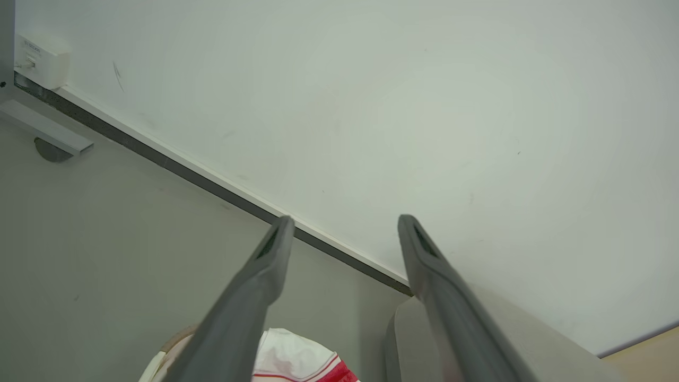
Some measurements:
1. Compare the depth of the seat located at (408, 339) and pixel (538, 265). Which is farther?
Pixel (538, 265) is the farther one.
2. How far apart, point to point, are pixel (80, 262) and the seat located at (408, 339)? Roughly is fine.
Looks like 70 centimetres.
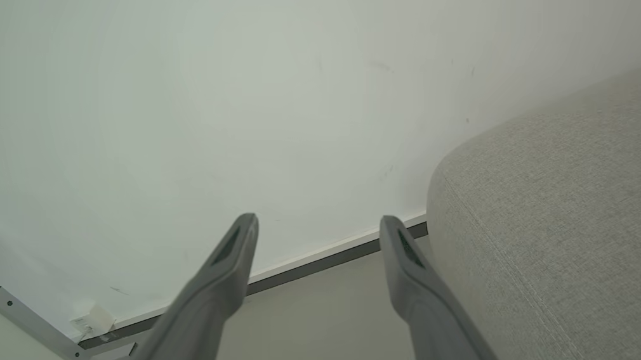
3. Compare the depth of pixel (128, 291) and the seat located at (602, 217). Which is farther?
Pixel (128, 291) is the farther one.
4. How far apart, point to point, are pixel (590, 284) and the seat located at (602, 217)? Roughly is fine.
Looks like 6 centimetres.
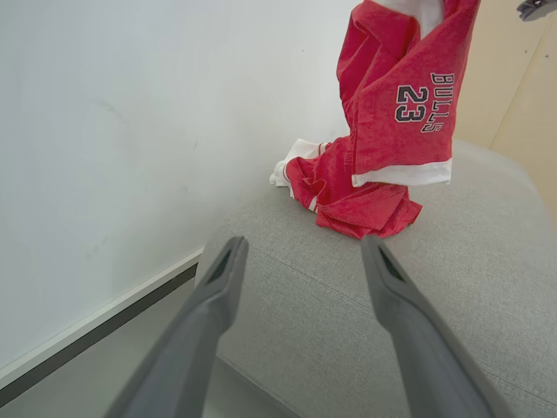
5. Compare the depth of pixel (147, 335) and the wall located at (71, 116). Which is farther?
Pixel (147, 335) is the farther one.
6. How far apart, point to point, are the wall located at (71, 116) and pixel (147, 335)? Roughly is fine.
Looks like 43 centimetres.
